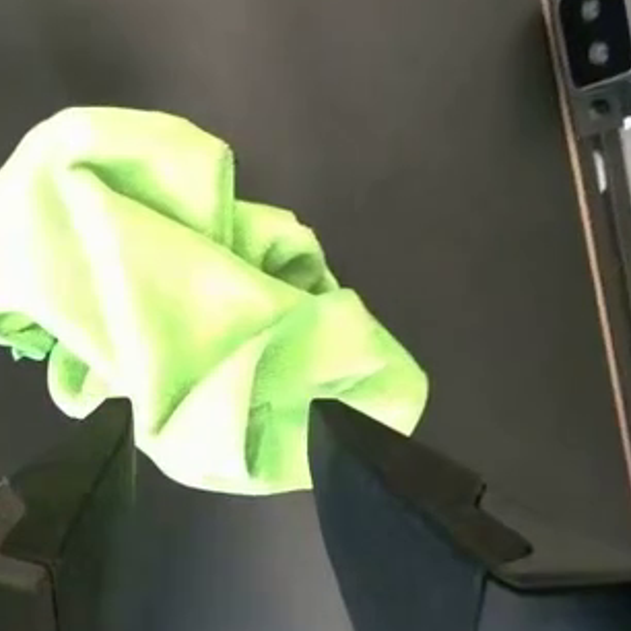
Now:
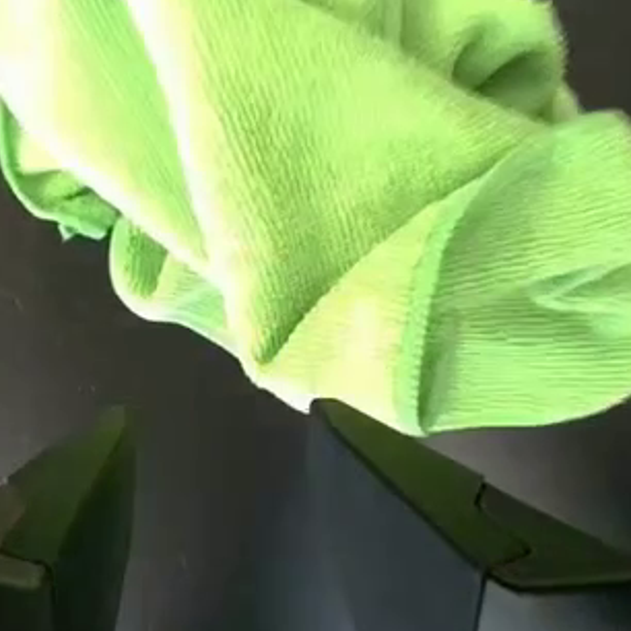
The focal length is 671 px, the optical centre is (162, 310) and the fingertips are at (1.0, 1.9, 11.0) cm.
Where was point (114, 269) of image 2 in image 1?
[51, 378]
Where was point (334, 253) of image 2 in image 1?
[196, 368]
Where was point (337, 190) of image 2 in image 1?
[197, 331]
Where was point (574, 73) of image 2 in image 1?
[335, 263]
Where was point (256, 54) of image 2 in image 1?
[149, 250]
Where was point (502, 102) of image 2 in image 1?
[288, 281]
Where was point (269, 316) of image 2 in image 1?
[156, 406]
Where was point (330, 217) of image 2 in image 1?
[194, 346]
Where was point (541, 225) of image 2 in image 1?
[314, 352]
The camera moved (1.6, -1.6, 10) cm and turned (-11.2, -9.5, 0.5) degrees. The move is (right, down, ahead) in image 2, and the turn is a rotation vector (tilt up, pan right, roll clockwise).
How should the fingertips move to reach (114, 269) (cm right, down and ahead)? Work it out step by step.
Same point in image 1: (51, 378)
Lens distortion: small
With the camera's turn undone = (51, 378) rotated by (11.2, 9.5, -0.5) degrees = (164, 247)
Disparity in x = 164 - 114 = 50 px
Pixels from centre = 164 - 162 = 2 px
Depth = (focal length * move right - pixels from centre * move ahead) / disparity = (671 * 1.6 - 2 * 10) / 50 = (1073.6 - 20) / 50 = 1053.6 / 50 = 21.1 cm
Right of the camera = (x - centre x) * depth / focal length = (114 - 162) * 21.1 / 671 = -1.5 cm
Down from the camera = (y - centre y) * depth / focal length = (269 - 310) * 21.1 / 671 = -1.3 cm
From the fingertips = (right, down, depth) - fingertips = (-1.5, -1.3, 21.1) - (1.0, 1.9, 11.0) = (-2.5, -3.2, 10.1) cm
If I closed now, would that point be between the fingertips? no
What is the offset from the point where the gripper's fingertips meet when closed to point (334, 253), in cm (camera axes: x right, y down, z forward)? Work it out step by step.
Same point in image 1: (196, 368)
Lens distortion: small
With the camera's turn undone = (196, 368) rotated by (11.2, 9.5, -0.5) degrees = (310, 235)
Disparity in x = 310 - 334 = -24 px
Pixels from centre = 310 - 162 = 148 px
Depth = (focal length * move right - pixels from centre * move ahead) / disparity = (671 * 1.6 - 148 * 10) / (-24) = (1073.6 - 1480) / (-24) = -406.4 / (-24) = 16.9 cm
Right of the camera = (x - centre x) * depth / focal length = (334 - 162) * 16.9 / 671 = 4.3 cm
Down from the camera = (y - centre y) * depth / focal length = (253 - 310) * 16.9 / 671 = -1.4 cm
From the fingertips = (right, down, depth) - fingertips = (4.3, -1.4, 16.9) - (1.0, 1.9, 11.0) = (3.3, -3.3, 5.9) cm
If I closed now, would that point be between the fingertips? no
